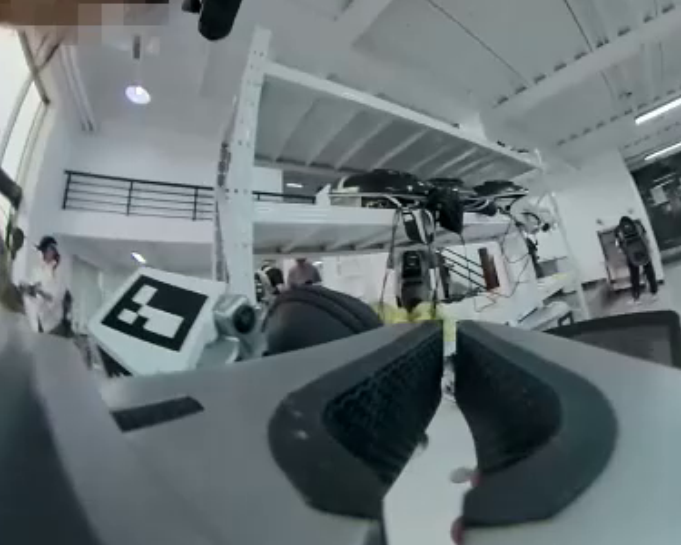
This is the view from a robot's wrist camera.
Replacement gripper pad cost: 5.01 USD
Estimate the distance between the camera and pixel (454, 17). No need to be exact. 1288 millimeters
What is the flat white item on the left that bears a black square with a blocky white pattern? A fiducial marker.
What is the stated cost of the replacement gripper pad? The stated cost of the replacement gripper pad is 5.01 USD.
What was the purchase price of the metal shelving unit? Cannot be determined from the photo.
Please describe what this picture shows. The picture shows a wide-angle view of a bright indoor workspace with a black two-fingered gripper in the foreground, white metal shelving holding dark equipment behind it, and several people in the background.
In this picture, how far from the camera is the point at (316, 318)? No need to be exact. 146 millimeters
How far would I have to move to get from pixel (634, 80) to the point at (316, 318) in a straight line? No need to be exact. 4139 millimeters
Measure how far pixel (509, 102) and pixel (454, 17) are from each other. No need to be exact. 1438 millimeters
